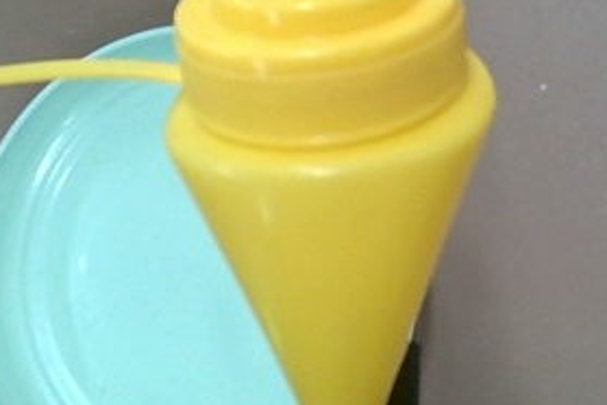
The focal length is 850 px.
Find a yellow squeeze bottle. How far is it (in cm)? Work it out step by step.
Location: (331, 114)
Edges: (204, 210), (493, 103)
Span in pixels = √((493 - 204)² + (210 - 103)²) = 308 px
Real span ≈ 3.8 cm
Distance = focal length · real span / span in pixels = 850 · 3.8 / 308 = 10.5 cm
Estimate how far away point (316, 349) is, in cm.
10.8
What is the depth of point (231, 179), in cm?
9.8
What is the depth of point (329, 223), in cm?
9.9
